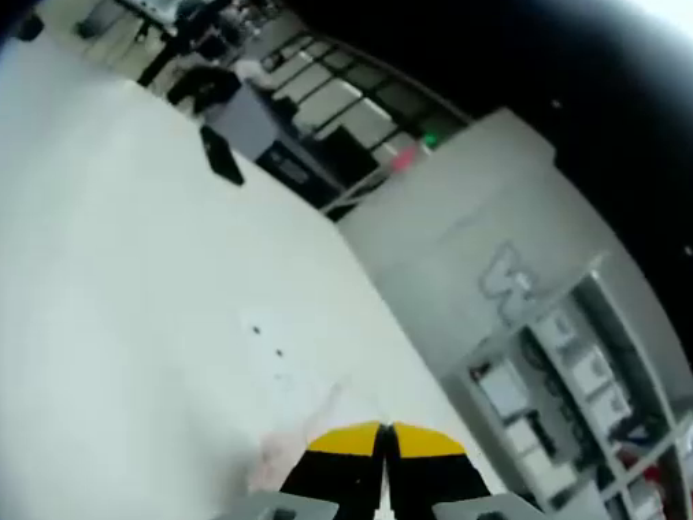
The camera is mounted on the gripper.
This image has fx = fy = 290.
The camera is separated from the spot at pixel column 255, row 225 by 0.456 m.
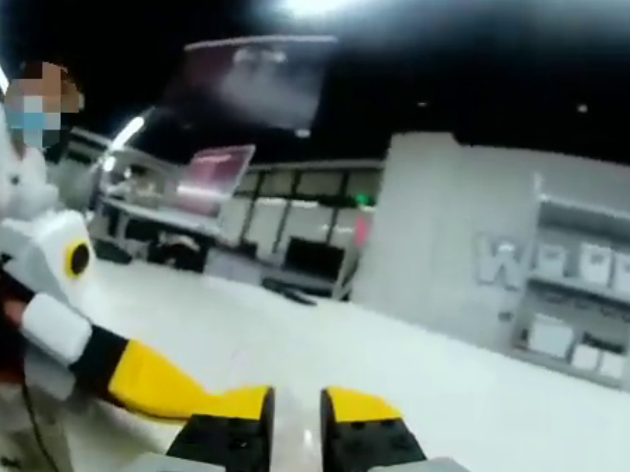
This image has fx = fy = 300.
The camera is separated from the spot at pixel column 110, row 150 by 3.951 m.
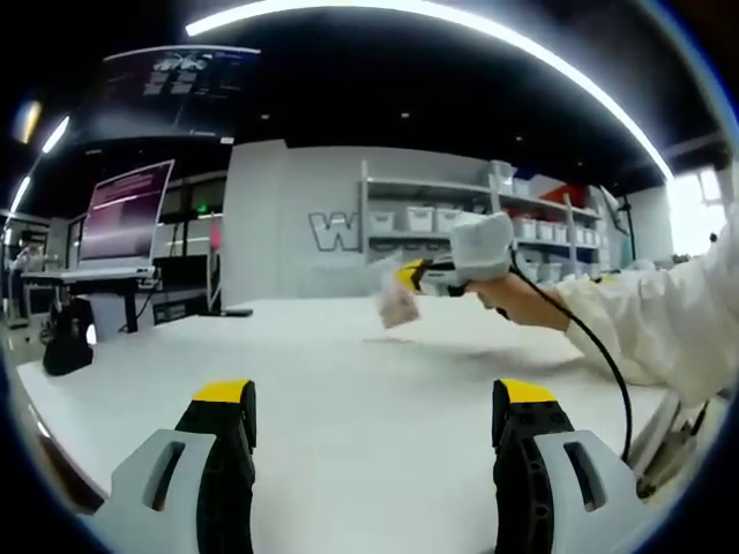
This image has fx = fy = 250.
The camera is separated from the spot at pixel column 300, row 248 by 2.838 m.
